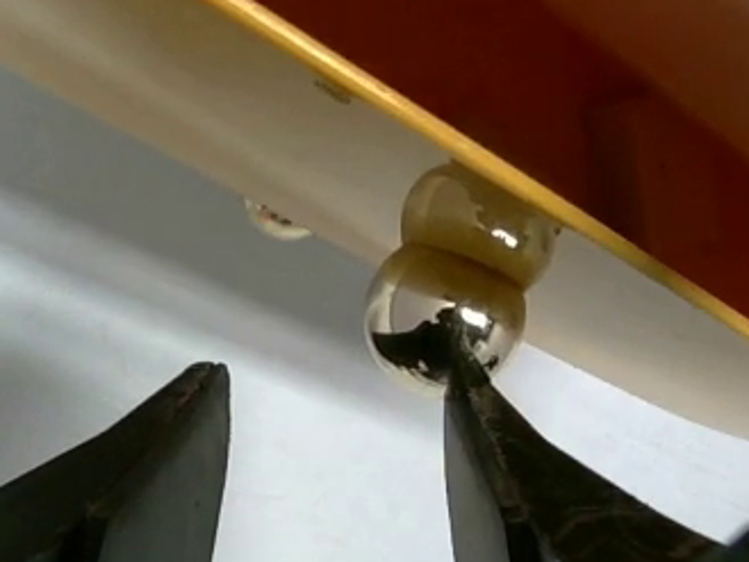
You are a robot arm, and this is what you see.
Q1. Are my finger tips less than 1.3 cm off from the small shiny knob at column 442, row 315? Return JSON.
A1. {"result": false}

